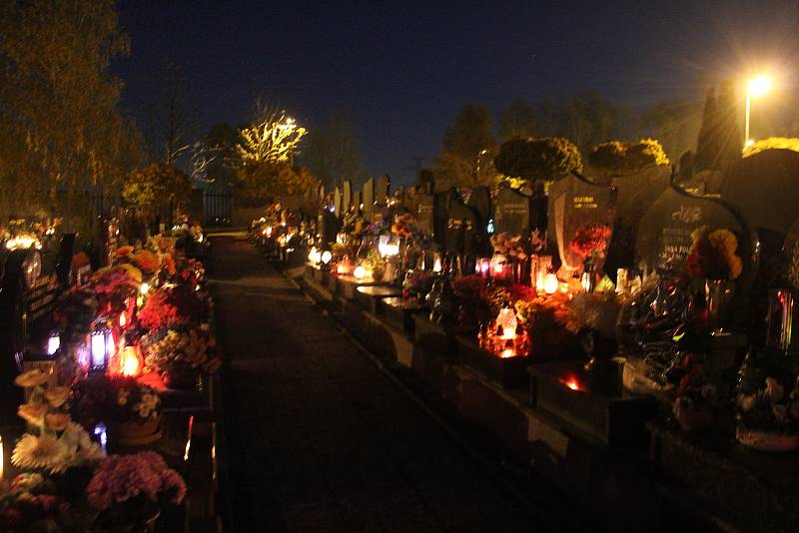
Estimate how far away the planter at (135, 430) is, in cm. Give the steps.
Endpoints: (109, 437), (161, 429)
Physical size: about 33.6 cm
Size in pixels = sqrt((161 - 109)^2 + (437 - 429)^2) = 53 px
Focal length: about 720 px
Depth = focal length * physical size / size in pixels = 720 * 33.6 / 53 = 456.5 cm
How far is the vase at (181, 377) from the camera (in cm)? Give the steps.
Endpoints: (163, 378), (198, 378)
Physical size: about 30.2 cm
Size in pixels = 198 - 163 = 35 px
Depth = focal length * physical size / size in pixels = 720 * 30.2 / 35 = 621.3 cm
